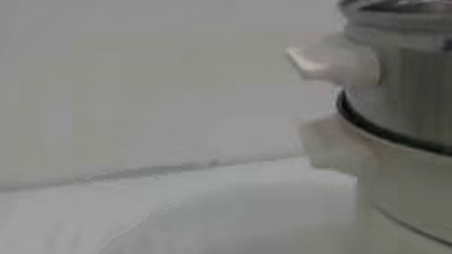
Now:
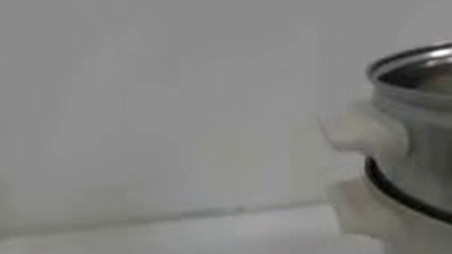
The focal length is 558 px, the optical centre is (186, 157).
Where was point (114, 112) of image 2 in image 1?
[82, 64]
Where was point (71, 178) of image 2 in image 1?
[39, 134]
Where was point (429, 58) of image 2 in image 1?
out of view
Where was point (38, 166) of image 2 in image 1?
[4, 122]
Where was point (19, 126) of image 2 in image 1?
out of view
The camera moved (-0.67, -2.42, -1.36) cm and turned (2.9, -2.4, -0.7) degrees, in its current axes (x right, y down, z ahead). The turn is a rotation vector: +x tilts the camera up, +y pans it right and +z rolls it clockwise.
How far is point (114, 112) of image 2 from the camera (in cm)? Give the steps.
In image 1: (82, 64)
Lens distortion: small
Without the rotation = (82, 64) rotated by (-2.9, 2.4, 0.7) degrees = (108, 92)
Shift in y = 92 - 112 = -20 px
Pixels from centre = 92 - 157 = -65 px
Depth = (focal length · move down - pixels from centre · move ahead) / shift = (558 · (-2.42) - (-65) · (-1.36)) / (-20) = (-1350.36 - 88.4) / (-20) = -1438.76 / (-20) = 71.9 cm
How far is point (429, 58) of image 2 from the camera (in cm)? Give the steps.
In image 1: out of view, so can't triangulate
Depth by eye ≈ 46.2 cm
